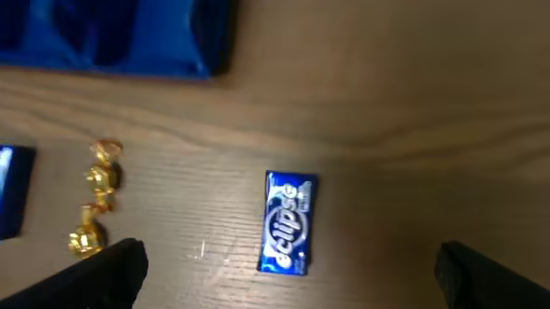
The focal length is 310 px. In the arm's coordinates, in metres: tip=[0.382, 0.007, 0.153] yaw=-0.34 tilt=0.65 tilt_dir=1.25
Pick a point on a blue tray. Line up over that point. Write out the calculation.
Blue tray: at (140, 25)
Spot straight below the gripper: (301, 214)
Gap right in the image ≈ -0.150 m
Gap up in the image ≈ 0.162 m
Image right, in the arm's axes = (cos(yaw), sin(yaw)) = (cos(-0.34), sin(-0.34)) = (0.943, -0.333)
Image up, in the arm's axes = (-sin(yaw), cos(yaw)) = (0.333, 0.943)
Move = gap right × image right + gap up × image up = -0.150 × (0.943, -0.333) + 0.162 × (0.333, 0.943) = (-0.088, 0.203) m
Goal = tip + move = (0.382, 0.007) + (-0.088, 0.203) = (0.294, 0.210) m
Distance to move = √((-0.088)² + 0.203²) = 0.221 m
Lined up before the move (within 0.02 m)? 0.221 ≥ 0.02, so no
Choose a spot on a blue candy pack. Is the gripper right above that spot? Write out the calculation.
Blue candy pack: at (291, 187)
Spot straight below the gripper: (301, 214)
Gap right in the image ≈ -0.008 m
Gap up in the image ≈ 0.019 m
Image right, in the arm's axes = (cos(yaw), sin(yaw)) = (cos(-0.34), sin(-0.34)) = (0.943, -0.333)
Image up, in the arm's axes = (-sin(yaw), cos(yaw)) = (0.333, 0.943)
Move = gap right × image right + gap up × image up = -0.008 × (0.943, -0.333) + 0.019 × (0.333, 0.943) = (-0.001, 0.021) m
Goal = tip + move = (0.382, 0.007) + (-0.001, 0.021) = (0.381, 0.028) m
Distance to move = √((-0.001)² + 0.021²) = 0.021 m
Lined up (within 0.02 m)? 0.021 ≥ 0.02, so no
